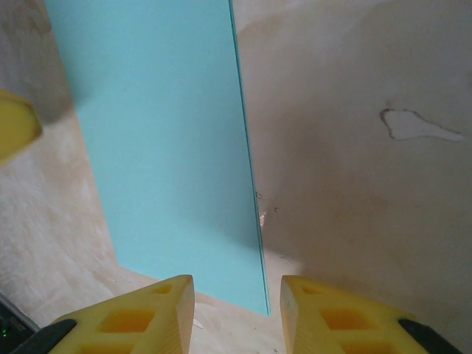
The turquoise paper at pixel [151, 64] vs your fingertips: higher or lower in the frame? higher
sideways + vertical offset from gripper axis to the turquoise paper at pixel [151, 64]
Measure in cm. 3.2 centimeters left, 6.4 centimeters up
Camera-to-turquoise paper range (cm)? 10.6 centimeters
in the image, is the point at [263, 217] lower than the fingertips no
